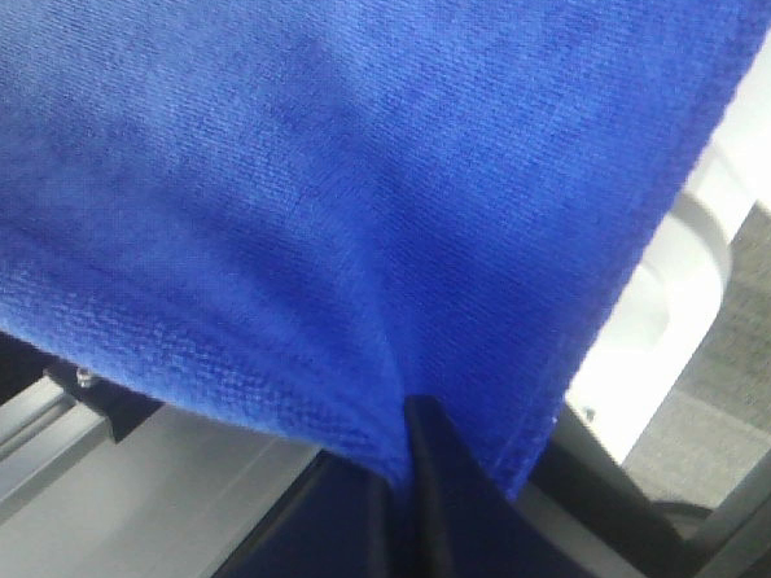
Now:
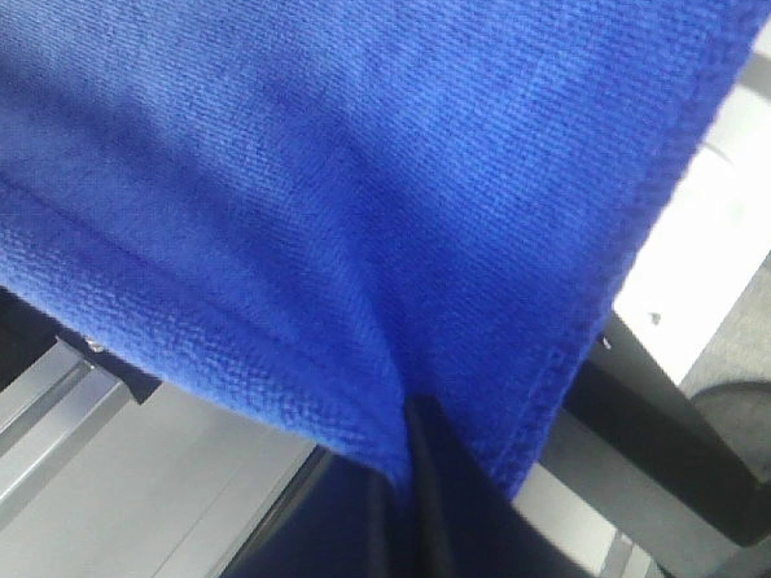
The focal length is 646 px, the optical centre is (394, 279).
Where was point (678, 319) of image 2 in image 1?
[611, 415]
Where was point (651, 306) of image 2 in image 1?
[587, 402]
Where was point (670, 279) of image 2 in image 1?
[605, 378]
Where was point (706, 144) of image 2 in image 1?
[640, 261]
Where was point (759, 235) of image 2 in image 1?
[682, 344]
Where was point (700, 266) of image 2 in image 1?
[631, 368]
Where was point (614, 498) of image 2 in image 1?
hidden
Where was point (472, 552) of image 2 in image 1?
on the gripper
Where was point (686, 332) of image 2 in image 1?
[617, 430]
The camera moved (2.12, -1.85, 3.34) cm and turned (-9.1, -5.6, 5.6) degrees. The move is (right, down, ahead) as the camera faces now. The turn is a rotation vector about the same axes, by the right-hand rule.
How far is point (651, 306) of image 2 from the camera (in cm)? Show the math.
Same point in image 1: (587, 402)
Lens distortion: small
Corrected for the turn = (587, 402) rotated by (9.1, 5.6, -5.6) degrees = (661, 278)
Parallax in y = 278 − 306 = -28 px
Pixels from centre = 278 − 279 = -1 px
Depth = (focal length × move down − pixels from centre × move ahead) / parallax = (646 × (-1.85) − (-1) × 3.34) / (-28) = (-1195.1 − (-3.34)) / (-28) = -1191.76 / (-28) = 42.6 cm
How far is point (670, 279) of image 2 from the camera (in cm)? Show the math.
Same point in image 1: (605, 378)
Lens distortion: small
Corrected for the turn = (605, 378) rotated by (9.1, 5.6, -5.6) degrees = (679, 252)
Parallax in y = 252 − 279 = -27 px
Pixels from centre = 252 − 279 = -27 px
Depth = (focal length × move down − pixels from centre × move ahead) / parallax = (646 × (-1.85) − (-27) × 3.34) / (-27) = (-1195.1 − (-90.18)) / (-27) = -1104.92 / (-27) = 40.9 cm
